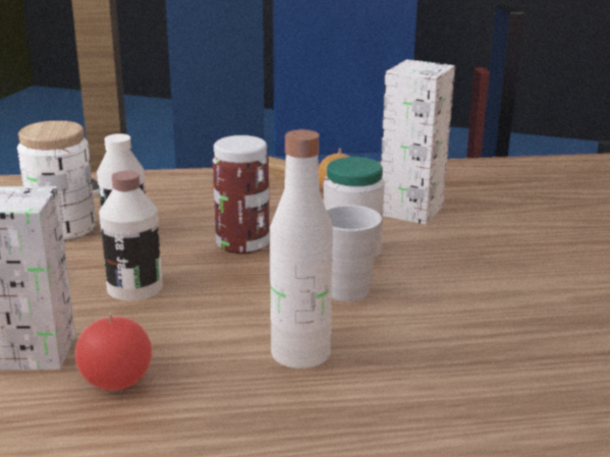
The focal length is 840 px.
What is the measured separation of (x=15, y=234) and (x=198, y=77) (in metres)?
1.511

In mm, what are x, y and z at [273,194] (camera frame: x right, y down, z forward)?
(-47, -50, 1240)

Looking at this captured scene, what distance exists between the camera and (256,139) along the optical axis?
1.041 meters

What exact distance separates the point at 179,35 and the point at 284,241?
1512 millimetres

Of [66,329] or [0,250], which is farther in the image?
[66,329]

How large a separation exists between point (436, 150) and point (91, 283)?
47.9 cm

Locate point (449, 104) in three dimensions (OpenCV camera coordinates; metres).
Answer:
(0.196, -0.168, 1.135)

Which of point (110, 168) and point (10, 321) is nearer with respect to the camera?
point (10, 321)

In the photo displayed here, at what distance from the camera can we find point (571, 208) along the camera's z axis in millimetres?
1203

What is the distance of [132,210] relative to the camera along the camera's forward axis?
35.95 inches

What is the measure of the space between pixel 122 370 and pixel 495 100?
7.177ft

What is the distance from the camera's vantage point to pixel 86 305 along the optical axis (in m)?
0.938

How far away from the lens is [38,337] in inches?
31.80

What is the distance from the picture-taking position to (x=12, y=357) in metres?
0.817

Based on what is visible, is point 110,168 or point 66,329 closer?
point 66,329

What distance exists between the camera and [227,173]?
1.011 m

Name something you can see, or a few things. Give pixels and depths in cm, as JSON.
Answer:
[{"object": "bottle", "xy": [130, 240], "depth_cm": 91.9}, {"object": "box", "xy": [416, 138], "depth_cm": 110.4}, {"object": "jar", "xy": [61, 168], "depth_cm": 104.4}]

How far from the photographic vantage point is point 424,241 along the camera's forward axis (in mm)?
1097
